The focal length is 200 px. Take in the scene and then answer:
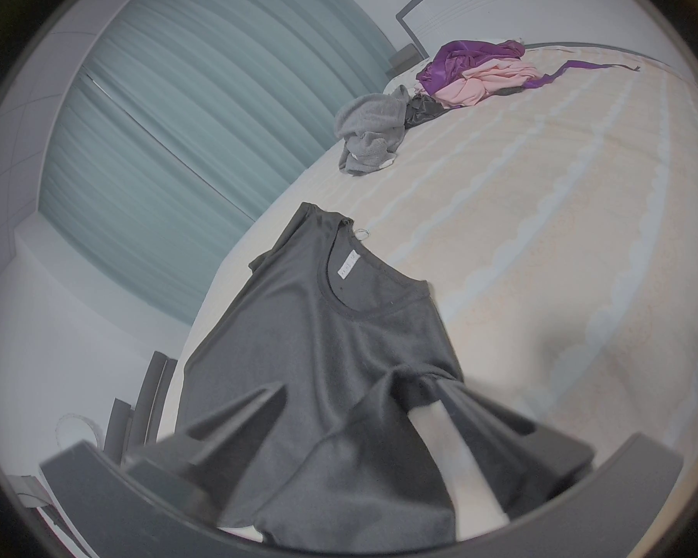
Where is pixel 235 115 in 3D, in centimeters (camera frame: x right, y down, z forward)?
(-77.4, -110.9, 102.1)

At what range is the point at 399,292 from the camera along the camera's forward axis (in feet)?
0.503

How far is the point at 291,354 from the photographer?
19.6 centimetres

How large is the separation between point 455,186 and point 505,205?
6.5 centimetres

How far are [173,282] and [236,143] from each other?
1.531m

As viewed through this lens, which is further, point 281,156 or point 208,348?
point 281,156

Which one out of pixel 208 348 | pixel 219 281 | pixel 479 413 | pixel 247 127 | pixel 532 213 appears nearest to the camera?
pixel 479 413

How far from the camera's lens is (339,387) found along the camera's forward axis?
0.139m

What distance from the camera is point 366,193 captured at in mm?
307

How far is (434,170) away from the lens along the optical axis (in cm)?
22.4

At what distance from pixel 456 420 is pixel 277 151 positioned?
1.621 meters

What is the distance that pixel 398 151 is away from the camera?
34.0cm

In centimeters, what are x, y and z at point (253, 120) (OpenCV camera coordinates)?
(-65.6, -107.8, 107.4)

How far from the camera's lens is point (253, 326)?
0.963ft

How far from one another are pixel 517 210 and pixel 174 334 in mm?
2883

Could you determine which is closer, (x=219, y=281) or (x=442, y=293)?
(x=442, y=293)

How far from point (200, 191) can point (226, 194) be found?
21.7cm

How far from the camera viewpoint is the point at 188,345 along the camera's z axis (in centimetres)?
68.8

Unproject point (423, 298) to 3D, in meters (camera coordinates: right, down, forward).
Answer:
(0.052, 0.014, 0.136)

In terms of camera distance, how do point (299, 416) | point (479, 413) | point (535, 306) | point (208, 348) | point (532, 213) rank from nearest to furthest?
point (479, 413)
point (535, 306)
point (532, 213)
point (299, 416)
point (208, 348)

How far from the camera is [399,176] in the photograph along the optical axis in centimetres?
27.0

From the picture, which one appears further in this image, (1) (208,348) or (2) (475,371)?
(1) (208,348)

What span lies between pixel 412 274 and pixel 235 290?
0.517 meters
